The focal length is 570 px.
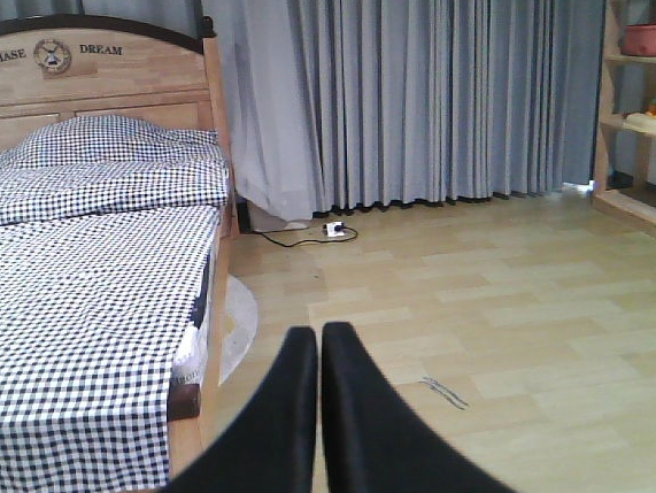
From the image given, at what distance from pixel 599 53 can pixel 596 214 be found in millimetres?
895

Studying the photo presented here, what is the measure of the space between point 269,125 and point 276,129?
44 mm

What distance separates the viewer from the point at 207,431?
110.0 centimetres

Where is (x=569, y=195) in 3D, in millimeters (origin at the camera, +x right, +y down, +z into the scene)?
(1424, -301, 3414)

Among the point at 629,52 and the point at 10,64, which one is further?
the point at 629,52

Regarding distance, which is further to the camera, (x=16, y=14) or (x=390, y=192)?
(x=390, y=192)

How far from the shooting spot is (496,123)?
10.755 feet

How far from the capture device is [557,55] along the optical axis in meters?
3.19

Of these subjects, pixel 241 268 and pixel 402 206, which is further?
pixel 402 206

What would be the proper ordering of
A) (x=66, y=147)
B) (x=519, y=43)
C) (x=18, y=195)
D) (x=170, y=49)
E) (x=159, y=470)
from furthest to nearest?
(x=519, y=43) > (x=170, y=49) > (x=66, y=147) > (x=18, y=195) > (x=159, y=470)

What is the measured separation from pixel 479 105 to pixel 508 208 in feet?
2.00

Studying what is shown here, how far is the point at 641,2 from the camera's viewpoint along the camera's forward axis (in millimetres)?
2878

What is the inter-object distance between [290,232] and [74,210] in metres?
1.34

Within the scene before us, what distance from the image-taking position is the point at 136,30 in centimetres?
264.0

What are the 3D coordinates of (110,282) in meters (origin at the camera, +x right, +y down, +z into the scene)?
(-0.529, 0.087, 1.393)

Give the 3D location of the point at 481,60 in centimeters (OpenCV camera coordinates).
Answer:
(85.0, -102.9, 314.2)

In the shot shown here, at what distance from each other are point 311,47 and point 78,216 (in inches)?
64.19

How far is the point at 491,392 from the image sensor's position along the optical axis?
1.72 meters

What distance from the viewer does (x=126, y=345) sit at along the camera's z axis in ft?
3.62

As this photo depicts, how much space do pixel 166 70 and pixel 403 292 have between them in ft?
5.08

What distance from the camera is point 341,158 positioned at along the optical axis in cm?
320.8

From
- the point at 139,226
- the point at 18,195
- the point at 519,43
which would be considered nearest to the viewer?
the point at 139,226

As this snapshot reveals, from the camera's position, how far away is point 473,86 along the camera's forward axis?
3186mm
